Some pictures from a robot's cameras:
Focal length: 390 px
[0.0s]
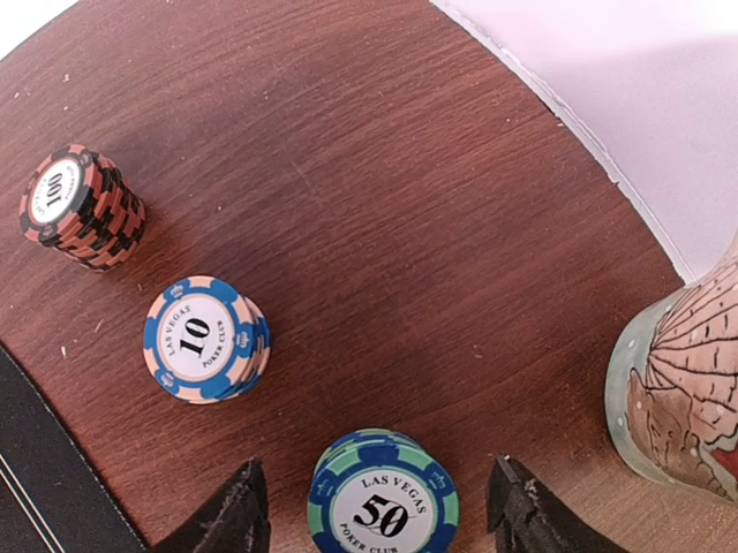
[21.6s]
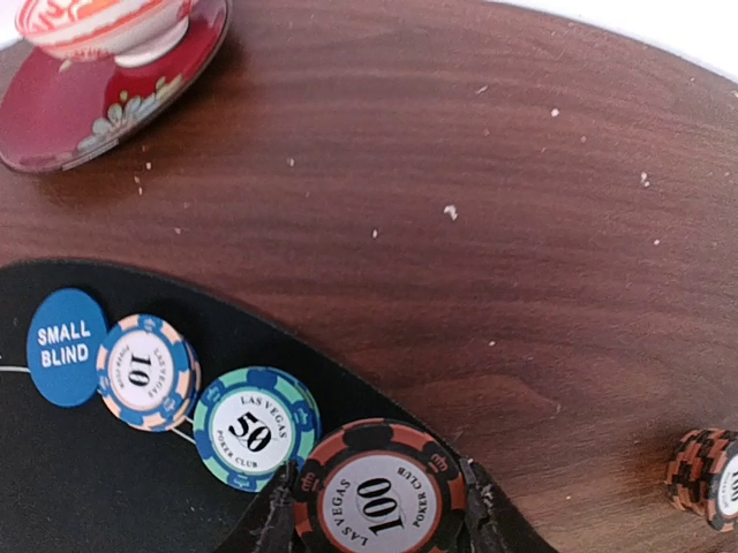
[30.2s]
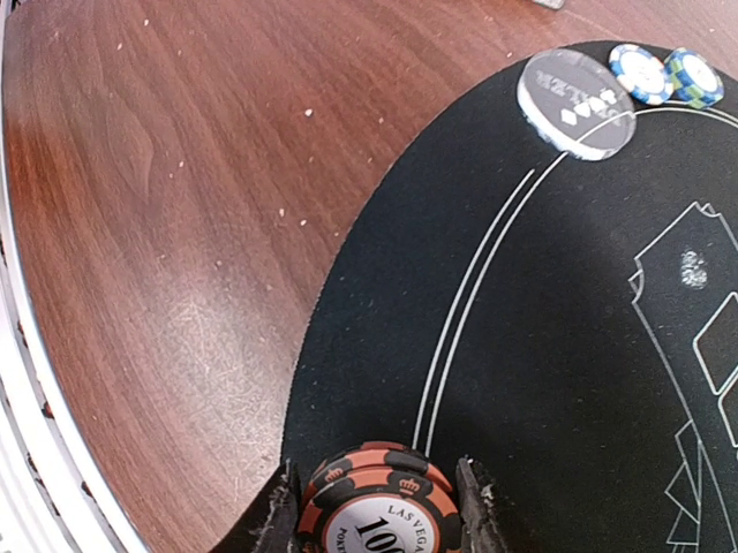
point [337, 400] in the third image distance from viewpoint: 5.2 inches
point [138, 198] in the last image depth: 6.0 inches
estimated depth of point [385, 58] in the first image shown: 6.8 inches
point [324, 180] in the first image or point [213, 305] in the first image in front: point [213, 305] in the first image
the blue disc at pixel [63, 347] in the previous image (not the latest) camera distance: 4.8 inches
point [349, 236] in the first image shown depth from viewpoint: 5.7 inches
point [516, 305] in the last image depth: 5.5 inches
